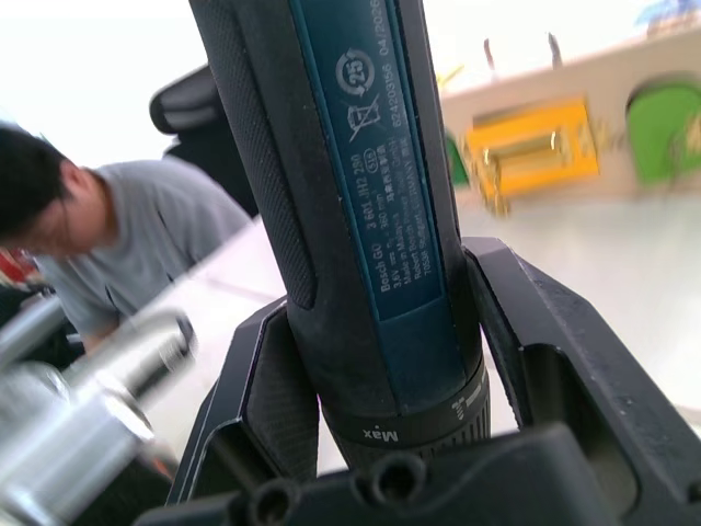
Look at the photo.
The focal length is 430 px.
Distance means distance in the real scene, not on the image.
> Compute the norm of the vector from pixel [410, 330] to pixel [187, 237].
Roughly 85.8 centimetres.
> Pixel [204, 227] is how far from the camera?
The camera is 86.3 centimetres from pixel [204, 227].
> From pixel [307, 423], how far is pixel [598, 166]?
About 34.6 centimetres apart.
